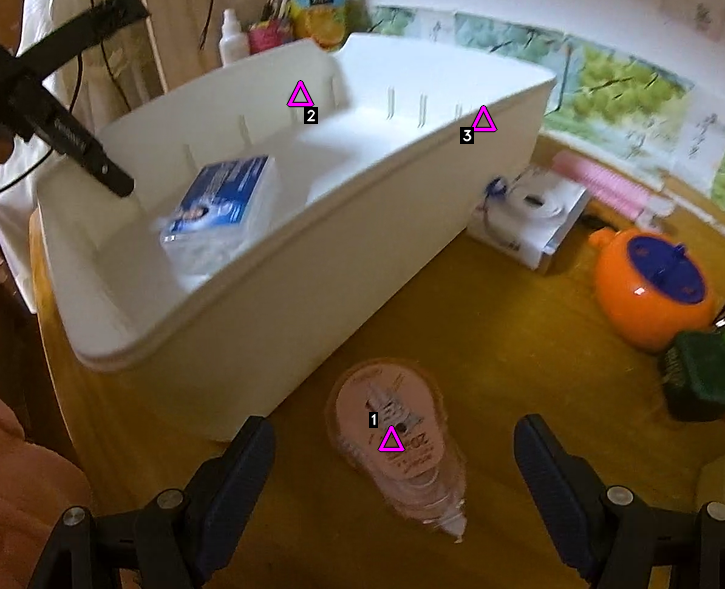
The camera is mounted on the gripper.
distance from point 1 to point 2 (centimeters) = 34.7
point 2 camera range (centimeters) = 34.9
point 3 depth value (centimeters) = 15.7
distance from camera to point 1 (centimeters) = 14.5
